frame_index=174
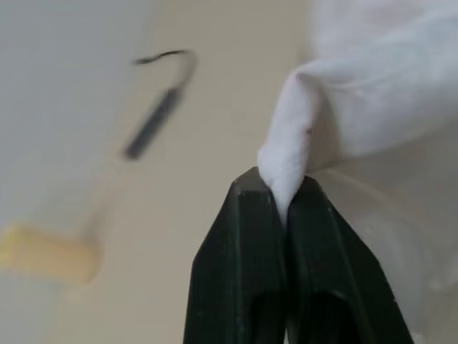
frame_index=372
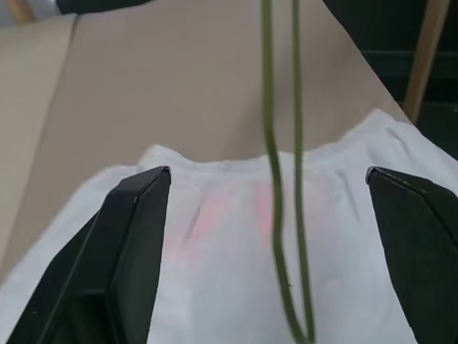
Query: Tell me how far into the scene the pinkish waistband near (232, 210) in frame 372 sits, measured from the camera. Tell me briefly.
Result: 336 millimeters from the camera.
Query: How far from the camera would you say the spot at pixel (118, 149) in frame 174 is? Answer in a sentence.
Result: It's 594 millimeters away.
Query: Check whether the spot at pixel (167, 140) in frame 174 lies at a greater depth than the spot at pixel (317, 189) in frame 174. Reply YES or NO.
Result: YES.
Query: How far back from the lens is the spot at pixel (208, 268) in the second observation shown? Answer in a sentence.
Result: It's 302 millimeters away.
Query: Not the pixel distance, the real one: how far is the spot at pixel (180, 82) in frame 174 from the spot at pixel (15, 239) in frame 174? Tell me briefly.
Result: About 285 millimeters apart.
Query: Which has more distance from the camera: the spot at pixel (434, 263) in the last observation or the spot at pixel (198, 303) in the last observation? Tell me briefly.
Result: Farther: the spot at pixel (198, 303) in the last observation
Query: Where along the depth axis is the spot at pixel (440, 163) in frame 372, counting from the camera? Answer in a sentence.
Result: I'd estimate 325 millimeters.
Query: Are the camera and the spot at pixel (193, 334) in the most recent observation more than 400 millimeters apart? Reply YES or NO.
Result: NO.
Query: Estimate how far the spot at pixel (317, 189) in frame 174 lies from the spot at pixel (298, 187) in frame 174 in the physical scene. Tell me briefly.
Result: ~4 millimeters
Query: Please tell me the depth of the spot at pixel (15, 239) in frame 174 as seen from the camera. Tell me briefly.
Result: Roughly 478 millimeters from the viewpoint.
